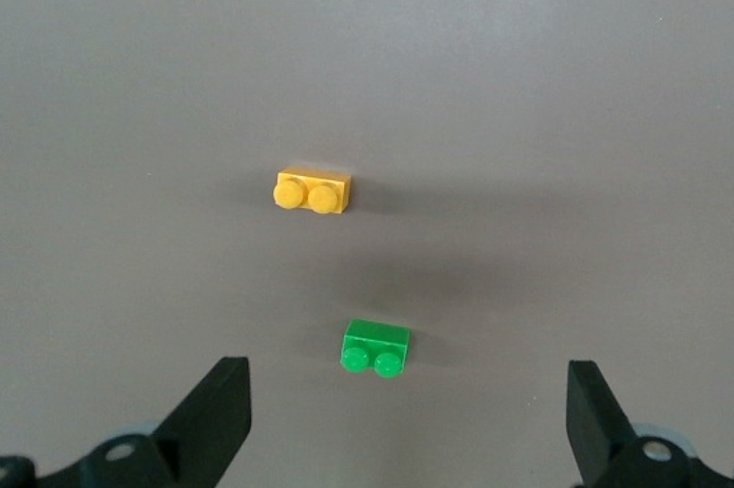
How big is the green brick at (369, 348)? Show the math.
Physical span ≈ 6.2 cm
Edge pixels: (343, 343), (405, 355)
Span in the image = √((405 − 343)² + (355 − 343)²) = 63 px
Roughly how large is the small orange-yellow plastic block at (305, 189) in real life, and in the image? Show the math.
Physical span ≈ 6.6 cm
Edge pixels: (276, 186), (348, 195)
Span in the image = √((348 − 276)² + (195 − 186)²) = 73 px
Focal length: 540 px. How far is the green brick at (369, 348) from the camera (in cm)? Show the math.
Distance = focal length × physical span ÷ span in the image = 540 × 6.2 ÷ 63 = 53.1 cm
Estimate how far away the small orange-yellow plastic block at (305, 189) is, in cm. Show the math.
Distance = focal length × physical span ÷ span in the image = 540 × 6.6 ÷ 73 = 48.8 cm
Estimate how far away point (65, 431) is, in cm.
58.1
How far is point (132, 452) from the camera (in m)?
0.104
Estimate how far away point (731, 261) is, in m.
0.553
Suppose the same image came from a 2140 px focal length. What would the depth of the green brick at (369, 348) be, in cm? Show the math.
Distance = focal length × physical span ÷ span in the image = 2140 × 6.2 ÷ 63 = 210.6 cm
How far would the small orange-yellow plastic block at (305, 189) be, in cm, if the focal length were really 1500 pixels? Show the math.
Distance = focal length × physical span ÷ span in the image = 1500 × 6.6 ÷ 73 = 135.6 cm
